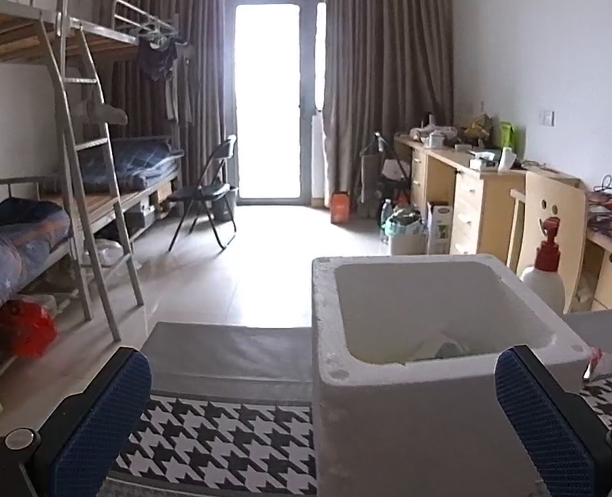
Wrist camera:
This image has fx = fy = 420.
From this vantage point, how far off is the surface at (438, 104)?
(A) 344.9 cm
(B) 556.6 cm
(A)

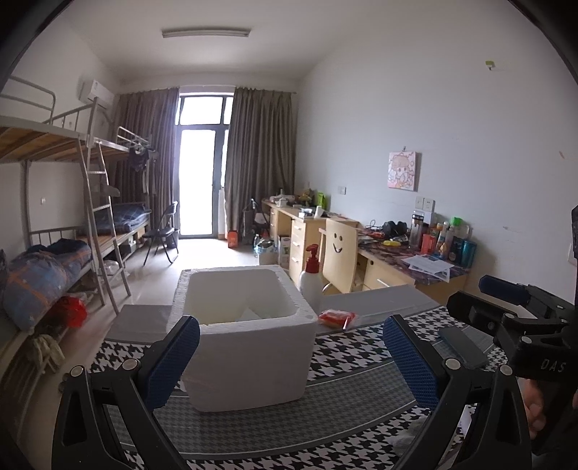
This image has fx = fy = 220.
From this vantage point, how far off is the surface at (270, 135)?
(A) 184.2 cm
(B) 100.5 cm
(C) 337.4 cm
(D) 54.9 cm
(C)

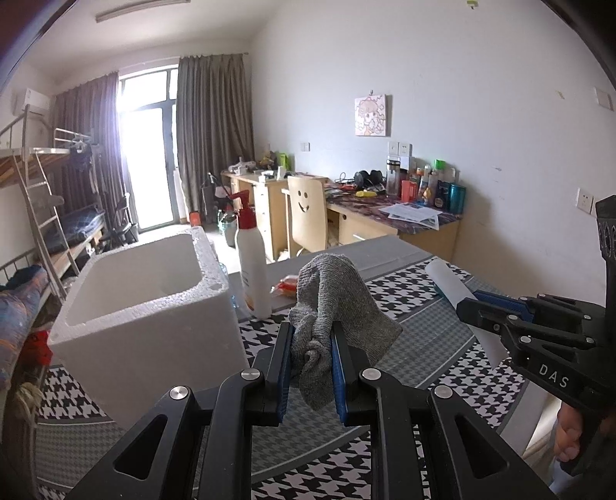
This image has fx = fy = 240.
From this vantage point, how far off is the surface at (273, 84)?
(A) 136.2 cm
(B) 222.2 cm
(B)

